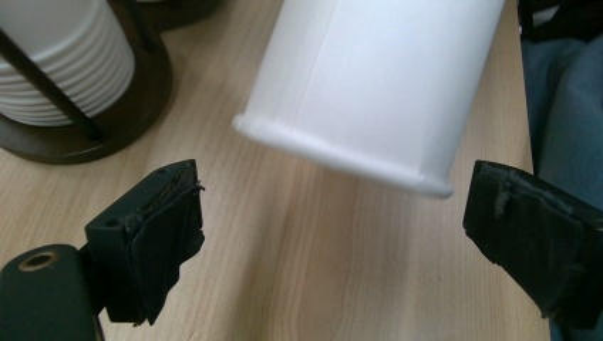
So how far away from us is point (251,19) in this picture?
=> 222 mm
What distance is there between point (202,164) and point (4,171)?
=> 102 mm
What's the camera depth reading for point (202,196)?
=> 170 mm
Does point (290,196) sit beyond the 130 mm mark from the camera?
=> Yep
